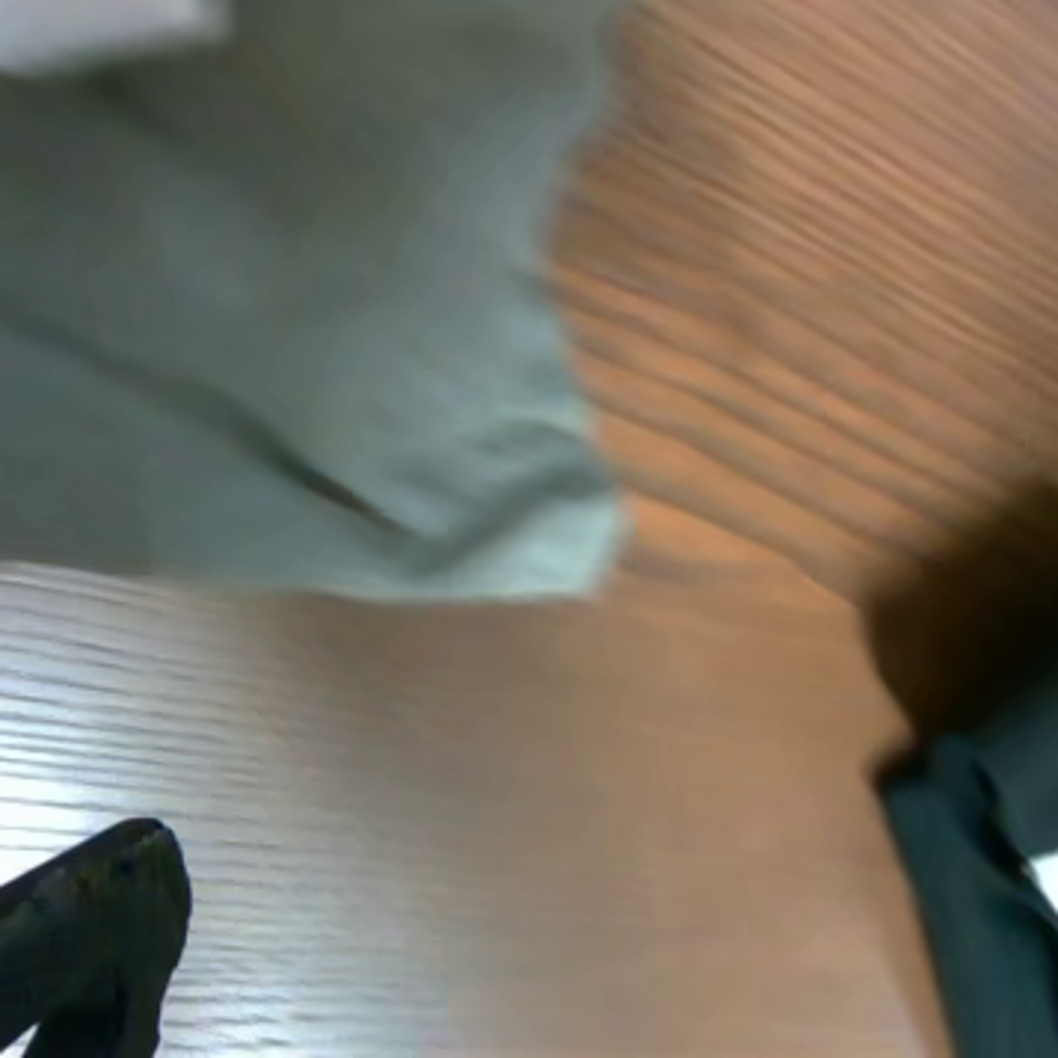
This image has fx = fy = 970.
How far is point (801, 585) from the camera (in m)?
0.281
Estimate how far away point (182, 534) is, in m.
0.122
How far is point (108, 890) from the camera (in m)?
0.082
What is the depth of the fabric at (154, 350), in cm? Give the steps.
Real span ~ 6.7 cm
Endpoints: (154, 63), (154, 576)
Apparent span = 576 - 63 = 513 px
Distance from the camera = focal length * real span / apparent span = 970 * 6.7 / 513 = 12.7 cm
